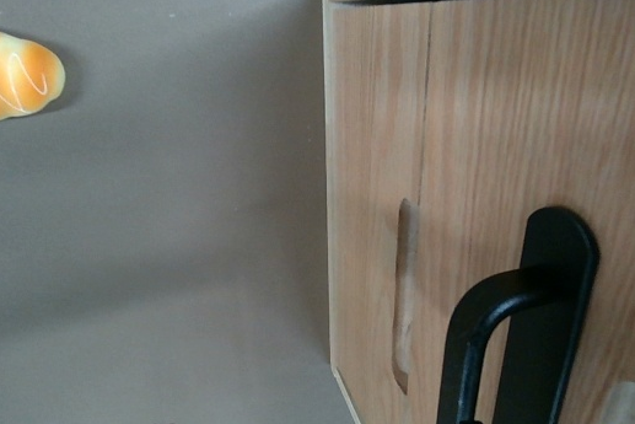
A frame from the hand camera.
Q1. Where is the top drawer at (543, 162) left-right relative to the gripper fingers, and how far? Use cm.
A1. right by 7.2

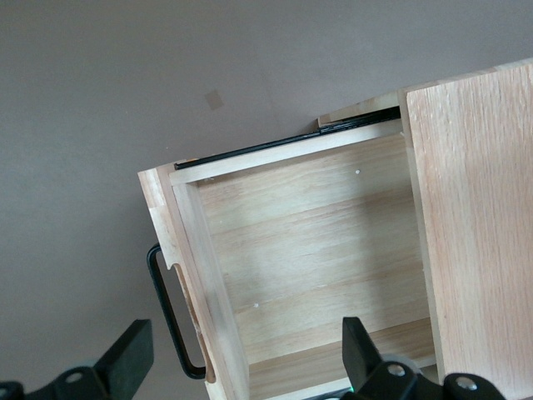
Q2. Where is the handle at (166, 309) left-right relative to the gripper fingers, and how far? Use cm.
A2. left by 9.9

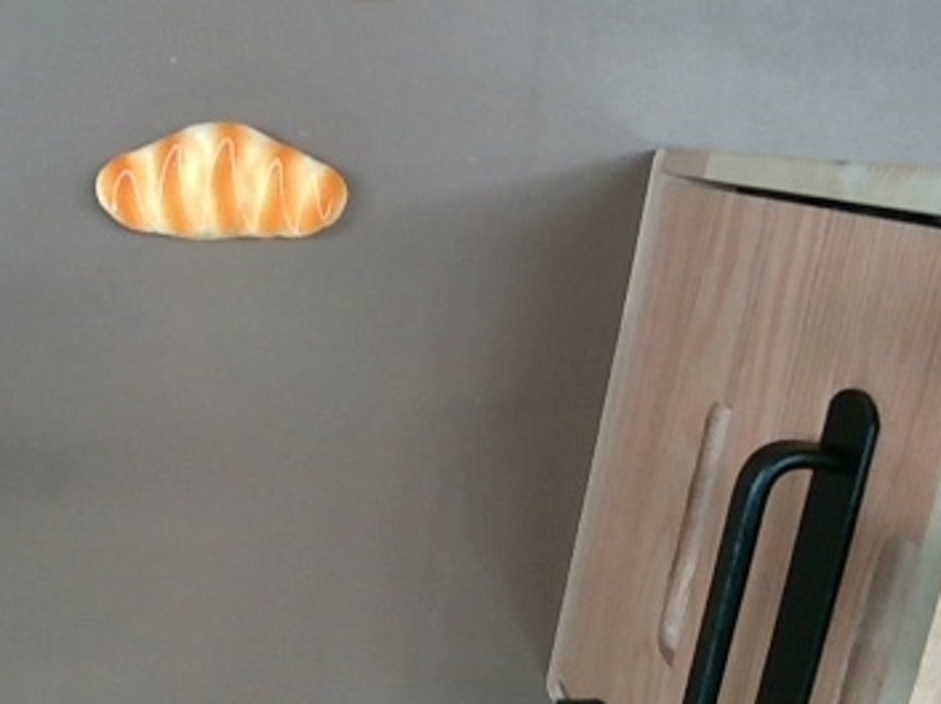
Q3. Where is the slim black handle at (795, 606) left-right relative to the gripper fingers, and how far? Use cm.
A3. right by 18.1

